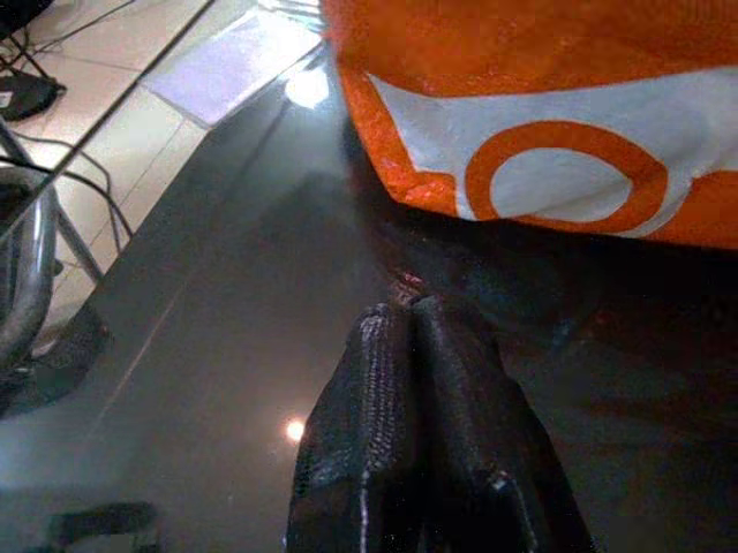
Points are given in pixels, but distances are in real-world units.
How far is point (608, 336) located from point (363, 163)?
0.11m

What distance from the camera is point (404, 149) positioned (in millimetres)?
154

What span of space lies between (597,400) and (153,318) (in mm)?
149

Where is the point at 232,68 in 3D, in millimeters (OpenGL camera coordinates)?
(-65, 97, -220)

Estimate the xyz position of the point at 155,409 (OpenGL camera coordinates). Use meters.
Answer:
(-0.069, -0.044, -0.149)

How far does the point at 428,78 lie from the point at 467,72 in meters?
0.01

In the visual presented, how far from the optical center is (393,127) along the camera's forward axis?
0.15 m

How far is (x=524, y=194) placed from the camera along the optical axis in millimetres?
141

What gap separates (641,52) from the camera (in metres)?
0.10

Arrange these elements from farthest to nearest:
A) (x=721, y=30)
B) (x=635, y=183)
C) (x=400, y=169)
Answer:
(x=400, y=169) > (x=635, y=183) > (x=721, y=30)

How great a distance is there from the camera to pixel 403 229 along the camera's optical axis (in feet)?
0.57

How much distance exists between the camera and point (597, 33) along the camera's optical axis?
0.10 metres

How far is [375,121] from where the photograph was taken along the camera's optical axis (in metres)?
0.16

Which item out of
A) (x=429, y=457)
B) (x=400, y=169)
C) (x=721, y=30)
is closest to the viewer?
(x=429, y=457)

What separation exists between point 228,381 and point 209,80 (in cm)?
14.6

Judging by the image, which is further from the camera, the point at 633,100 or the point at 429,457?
the point at 633,100

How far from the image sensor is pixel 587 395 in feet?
0.45

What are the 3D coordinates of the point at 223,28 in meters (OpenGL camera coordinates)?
(-0.074, 0.124, -0.234)

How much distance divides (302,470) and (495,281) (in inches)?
4.40

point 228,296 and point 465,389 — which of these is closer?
point 465,389

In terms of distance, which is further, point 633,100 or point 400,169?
point 400,169

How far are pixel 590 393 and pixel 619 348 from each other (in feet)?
0.06

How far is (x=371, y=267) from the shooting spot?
165 millimetres
